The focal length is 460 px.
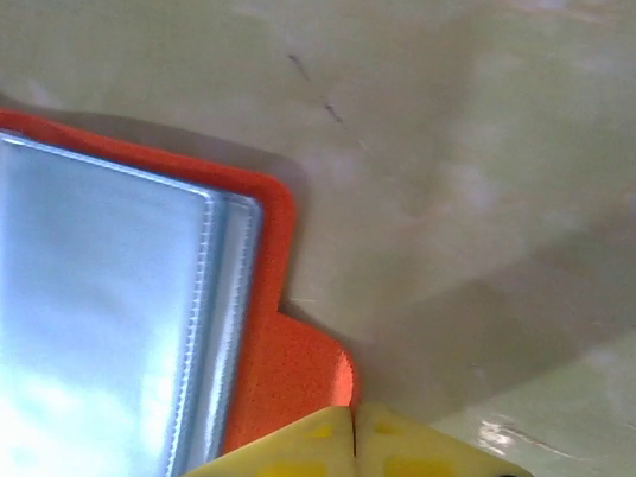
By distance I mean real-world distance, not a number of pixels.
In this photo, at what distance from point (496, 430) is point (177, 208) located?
0.088 metres

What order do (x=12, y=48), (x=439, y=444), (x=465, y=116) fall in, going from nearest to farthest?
(x=439, y=444) < (x=465, y=116) < (x=12, y=48)

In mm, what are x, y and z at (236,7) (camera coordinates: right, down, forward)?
(-17, -50, 101)

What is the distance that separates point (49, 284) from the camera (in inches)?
4.54

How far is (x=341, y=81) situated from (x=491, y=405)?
0.258 ft

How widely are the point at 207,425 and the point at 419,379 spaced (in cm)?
5.4

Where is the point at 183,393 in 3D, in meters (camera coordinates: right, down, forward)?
(-0.032, 0.037, 0.112)

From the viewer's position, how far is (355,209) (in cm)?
10.2

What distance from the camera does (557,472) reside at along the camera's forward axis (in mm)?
99

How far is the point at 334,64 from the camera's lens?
9.8cm

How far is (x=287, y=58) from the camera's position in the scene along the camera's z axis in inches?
3.95

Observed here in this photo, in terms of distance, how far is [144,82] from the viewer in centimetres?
10.9

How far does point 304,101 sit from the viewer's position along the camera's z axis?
101mm

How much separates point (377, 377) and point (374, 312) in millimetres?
16

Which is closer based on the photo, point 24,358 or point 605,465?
point 605,465

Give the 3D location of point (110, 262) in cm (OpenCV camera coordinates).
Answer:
(-4.8, 0.6, 11.1)

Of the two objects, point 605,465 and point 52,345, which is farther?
point 52,345

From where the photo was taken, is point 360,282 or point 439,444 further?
point 360,282

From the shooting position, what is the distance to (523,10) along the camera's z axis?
0.088 meters

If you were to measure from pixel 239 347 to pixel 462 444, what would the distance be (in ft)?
0.192

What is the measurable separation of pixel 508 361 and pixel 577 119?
0.172ft

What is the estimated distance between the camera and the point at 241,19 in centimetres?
10.1

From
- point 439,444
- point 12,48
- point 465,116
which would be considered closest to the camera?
point 439,444
